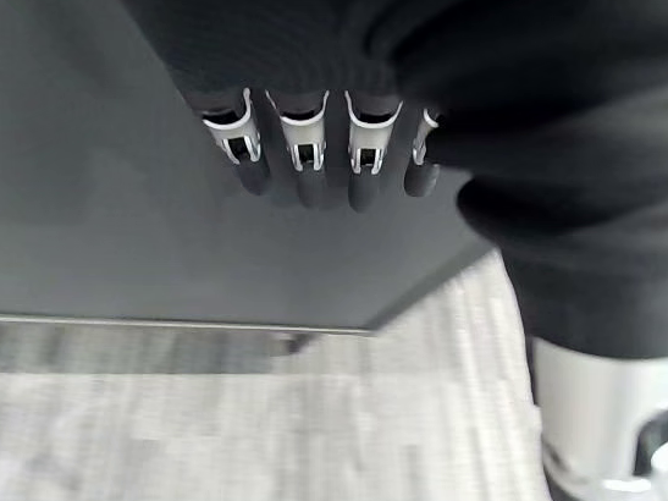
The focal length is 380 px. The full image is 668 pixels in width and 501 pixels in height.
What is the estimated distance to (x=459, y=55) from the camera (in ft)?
0.198

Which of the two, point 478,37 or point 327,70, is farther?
point 327,70

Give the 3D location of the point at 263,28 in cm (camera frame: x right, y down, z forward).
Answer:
(-1.3, -4.0, 7.0)

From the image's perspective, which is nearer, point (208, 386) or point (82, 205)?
point (82, 205)

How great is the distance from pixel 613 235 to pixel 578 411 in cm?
3.9

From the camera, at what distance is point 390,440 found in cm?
63.3

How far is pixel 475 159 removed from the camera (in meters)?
0.069

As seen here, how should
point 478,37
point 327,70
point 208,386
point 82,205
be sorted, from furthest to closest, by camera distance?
point 208,386
point 82,205
point 327,70
point 478,37

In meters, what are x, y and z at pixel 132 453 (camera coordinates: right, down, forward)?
(-0.266, 0.270, 0.512)

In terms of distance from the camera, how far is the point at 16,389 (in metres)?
0.506

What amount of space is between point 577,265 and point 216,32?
7.7 cm

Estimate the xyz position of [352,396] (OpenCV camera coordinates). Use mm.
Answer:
(32, 250, 646)

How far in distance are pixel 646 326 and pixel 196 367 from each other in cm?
61.0

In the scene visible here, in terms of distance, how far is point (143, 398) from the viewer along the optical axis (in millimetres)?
546

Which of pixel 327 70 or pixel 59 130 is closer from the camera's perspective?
pixel 327 70

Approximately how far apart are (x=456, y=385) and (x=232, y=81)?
75.5cm

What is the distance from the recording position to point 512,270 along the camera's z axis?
8.0 cm

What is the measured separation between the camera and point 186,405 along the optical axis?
1.835 feet

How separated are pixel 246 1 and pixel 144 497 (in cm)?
60.3

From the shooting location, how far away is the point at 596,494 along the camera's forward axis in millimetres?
77

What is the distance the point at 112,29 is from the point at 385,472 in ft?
2.160

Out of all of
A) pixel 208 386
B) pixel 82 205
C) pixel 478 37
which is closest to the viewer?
pixel 478 37

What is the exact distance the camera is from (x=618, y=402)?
70 millimetres
